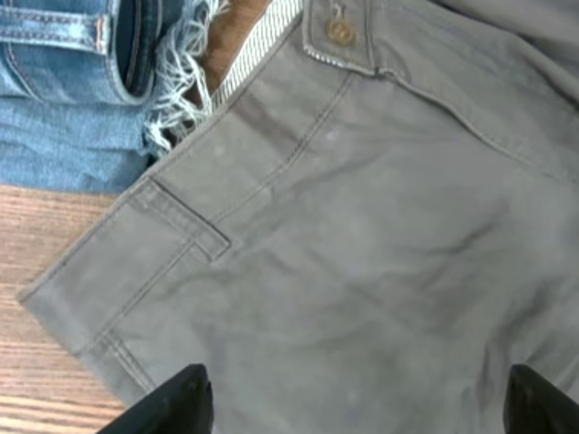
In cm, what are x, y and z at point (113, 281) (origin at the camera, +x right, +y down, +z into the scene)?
(-8.2, 3.1, 25.1)

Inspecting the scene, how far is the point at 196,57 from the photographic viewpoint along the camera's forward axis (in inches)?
9.24

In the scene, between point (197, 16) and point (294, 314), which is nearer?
point (197, 16)

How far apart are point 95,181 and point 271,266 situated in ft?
0.296

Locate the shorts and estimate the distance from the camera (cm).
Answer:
[454,243], 25.9 cm

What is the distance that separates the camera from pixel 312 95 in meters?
0.250

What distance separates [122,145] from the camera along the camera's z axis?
0.230 metres

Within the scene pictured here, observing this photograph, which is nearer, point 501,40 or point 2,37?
point 2,37

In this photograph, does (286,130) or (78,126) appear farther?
(286,130)

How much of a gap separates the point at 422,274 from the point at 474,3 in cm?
14.7

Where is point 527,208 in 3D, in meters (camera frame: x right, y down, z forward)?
(0.131, -0.005, 0.258)

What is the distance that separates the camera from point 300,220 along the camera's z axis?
25.3 centimetres

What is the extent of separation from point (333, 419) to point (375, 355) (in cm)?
4.0

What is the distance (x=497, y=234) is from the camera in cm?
26.0

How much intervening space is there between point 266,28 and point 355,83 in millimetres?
51

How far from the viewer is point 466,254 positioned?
0.260m

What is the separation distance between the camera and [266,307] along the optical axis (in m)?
0.255

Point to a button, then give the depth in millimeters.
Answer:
(339,32), 248 millimeters

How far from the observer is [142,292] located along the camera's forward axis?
0.251 m
